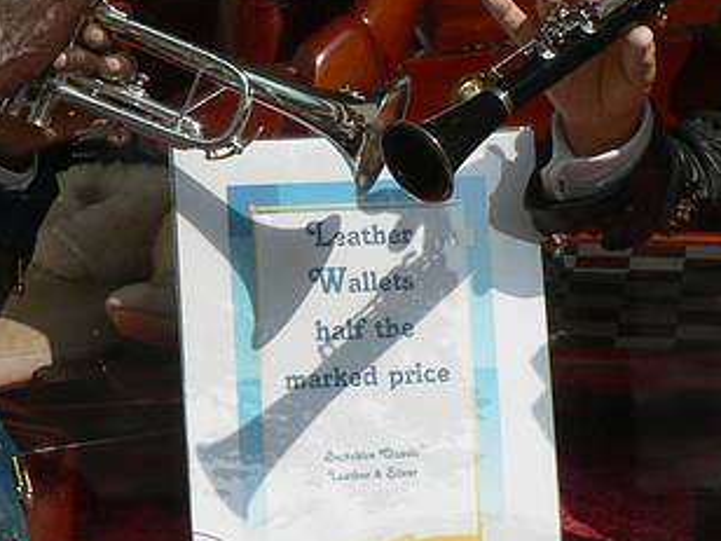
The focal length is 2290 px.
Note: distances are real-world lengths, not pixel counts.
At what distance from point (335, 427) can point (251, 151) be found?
1.07 feet

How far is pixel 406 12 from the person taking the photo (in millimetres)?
2616

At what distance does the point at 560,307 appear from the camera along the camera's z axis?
2.71 m

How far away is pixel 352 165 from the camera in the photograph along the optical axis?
8.19ft

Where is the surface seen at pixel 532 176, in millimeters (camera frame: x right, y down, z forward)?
(194, -106, 2584)

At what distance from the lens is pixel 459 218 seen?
259 cm

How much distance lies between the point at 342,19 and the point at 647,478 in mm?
679

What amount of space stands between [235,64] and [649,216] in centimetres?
51

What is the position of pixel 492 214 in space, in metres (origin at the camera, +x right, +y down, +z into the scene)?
(0.15, -0.06, 2.60)

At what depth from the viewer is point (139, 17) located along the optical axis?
253cm

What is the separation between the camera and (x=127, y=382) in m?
2.81

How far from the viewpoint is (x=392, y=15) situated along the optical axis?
8.56 ft

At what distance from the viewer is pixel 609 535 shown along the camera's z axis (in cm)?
274

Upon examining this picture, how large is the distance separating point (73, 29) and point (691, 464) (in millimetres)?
921

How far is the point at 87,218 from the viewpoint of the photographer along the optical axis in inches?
107

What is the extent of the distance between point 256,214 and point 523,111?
329 mm

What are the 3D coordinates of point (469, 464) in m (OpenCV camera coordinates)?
(0.12, 0.22, 2.61)

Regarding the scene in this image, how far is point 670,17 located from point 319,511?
26.8 inches
